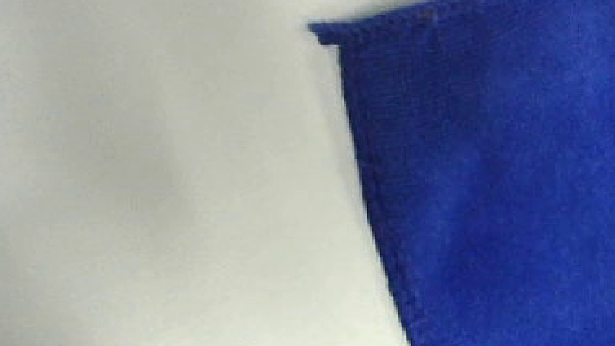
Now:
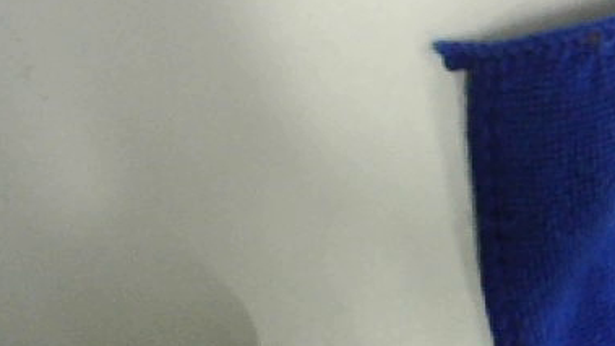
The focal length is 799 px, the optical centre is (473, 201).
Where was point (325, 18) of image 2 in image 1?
[214, 9]
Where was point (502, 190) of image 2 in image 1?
[371, 138]
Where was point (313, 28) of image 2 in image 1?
[205, 17]
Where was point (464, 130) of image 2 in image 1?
[337, 92]
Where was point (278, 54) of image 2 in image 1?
[178, 37]
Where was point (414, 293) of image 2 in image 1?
[305, 221]
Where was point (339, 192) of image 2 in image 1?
[236, 141]
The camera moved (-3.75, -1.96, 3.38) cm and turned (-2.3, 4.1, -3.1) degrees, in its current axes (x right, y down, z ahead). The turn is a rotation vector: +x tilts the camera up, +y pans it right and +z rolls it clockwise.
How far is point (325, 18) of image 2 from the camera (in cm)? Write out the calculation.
Same point in image 1: (214, 9)
Lens distortion: small
Corrected for the turn = (214, 9) rotated by (2.3, -4.1, 3.1) degrees = (158, -47)
Shift in x = 158 − 325 = -167 px
Pixels from centre = 158 − 473 = -315 px
Depth = (focal length × move right − pixels from centre × move ahead) / shift = (799 × (-3.75) − (-315) × 3.38) / (-167) = (-2996.25 − (-1064.7)) / (-167) = -1931.55 / (-167) = 11.6 cm
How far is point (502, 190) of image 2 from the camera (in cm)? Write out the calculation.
Same point in image 1: (371, 138)
Lens distortion: small
Corrected for the turn = (371, 138) rotated by (2.3, -4.1, 3.1) degrees = (316, 98)
Shift in x = 316 − 502 = -186 px
Pixels from centre = 316 − 473 = -157 px
Depth = (focal length × move right − pixels from centre × move ahead) / shift = (799 × (-3.75) − (-157) × 3.38) / (-186) = (-2996.25 − (-530.66)) / (-186) = -2465.59 / (-186) = 13.3 cm
